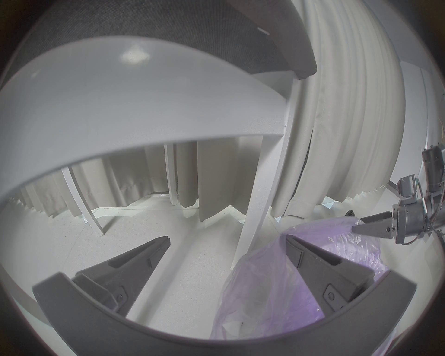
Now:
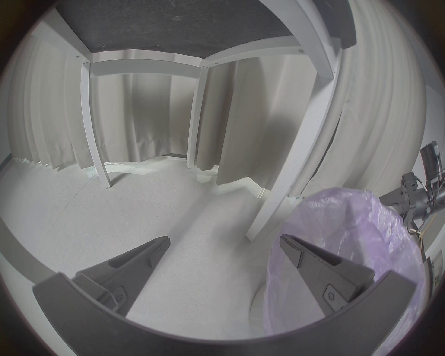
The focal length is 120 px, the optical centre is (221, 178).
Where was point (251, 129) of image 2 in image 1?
[223, 165]
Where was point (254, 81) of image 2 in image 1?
hidden
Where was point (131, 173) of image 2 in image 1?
[121, 216]
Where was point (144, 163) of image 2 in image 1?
[131, 206]
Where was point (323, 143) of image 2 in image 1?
[297, 164]
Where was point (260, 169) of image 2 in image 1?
[240, 198]
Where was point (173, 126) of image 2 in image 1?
[151, 167]
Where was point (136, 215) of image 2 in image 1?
hidden
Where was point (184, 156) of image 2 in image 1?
[167, 192]
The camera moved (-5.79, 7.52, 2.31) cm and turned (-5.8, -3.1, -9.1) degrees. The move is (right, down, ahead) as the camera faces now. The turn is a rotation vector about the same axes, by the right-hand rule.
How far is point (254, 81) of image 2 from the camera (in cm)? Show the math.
Match in image 1: hidden, so can't triangulate
Depth by eye ≈ 24.8 cm
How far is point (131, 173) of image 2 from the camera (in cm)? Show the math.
Match in image 1: (121, 216)
Lens distortion: too large to triangulate
Depth by eye ≈ 41.1 cm
